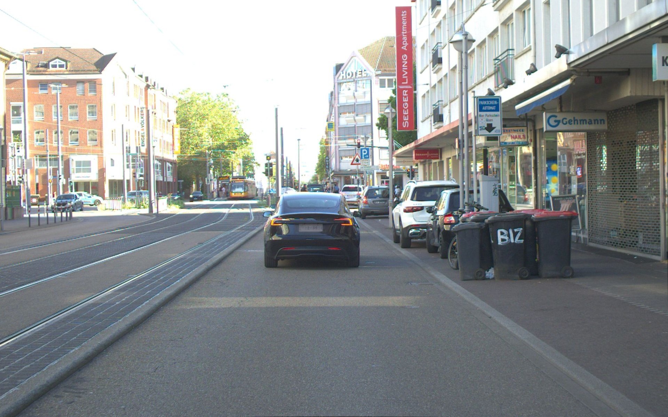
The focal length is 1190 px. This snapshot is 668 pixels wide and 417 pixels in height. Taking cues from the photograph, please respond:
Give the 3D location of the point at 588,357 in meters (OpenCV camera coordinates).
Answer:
(2.28, 1.35, 10.58)

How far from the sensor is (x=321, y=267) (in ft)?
73.3

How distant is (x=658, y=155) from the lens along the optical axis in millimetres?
22107

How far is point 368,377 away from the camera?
31.6 feet

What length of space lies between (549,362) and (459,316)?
3665mm

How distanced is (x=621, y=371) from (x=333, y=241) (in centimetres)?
1239

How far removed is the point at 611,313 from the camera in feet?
45.2

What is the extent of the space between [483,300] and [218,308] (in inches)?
140

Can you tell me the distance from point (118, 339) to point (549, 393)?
447 centimetres

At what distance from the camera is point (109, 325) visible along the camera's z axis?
41.0ft

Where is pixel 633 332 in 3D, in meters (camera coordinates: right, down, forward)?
(3.06, 1.29, 12.08)

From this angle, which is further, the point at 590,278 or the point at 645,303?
the point at 590,278

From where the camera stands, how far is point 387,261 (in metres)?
24.4

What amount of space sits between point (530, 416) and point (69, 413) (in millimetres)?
3100

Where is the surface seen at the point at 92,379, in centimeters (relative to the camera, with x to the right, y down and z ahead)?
(-188, 137, 939)

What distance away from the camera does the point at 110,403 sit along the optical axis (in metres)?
8.37

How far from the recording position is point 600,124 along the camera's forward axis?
79.5 feet

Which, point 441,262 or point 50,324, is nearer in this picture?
point 50,324

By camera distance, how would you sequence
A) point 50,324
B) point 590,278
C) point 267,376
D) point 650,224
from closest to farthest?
point 267,376 → point 50,324 → point 590,278 → point 650,224

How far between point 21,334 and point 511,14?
30214 millimetres

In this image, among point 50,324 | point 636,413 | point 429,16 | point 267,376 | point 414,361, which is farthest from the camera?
point 429,16

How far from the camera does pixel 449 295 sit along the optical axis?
54.7ft

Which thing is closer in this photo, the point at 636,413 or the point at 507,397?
the point at 636,413
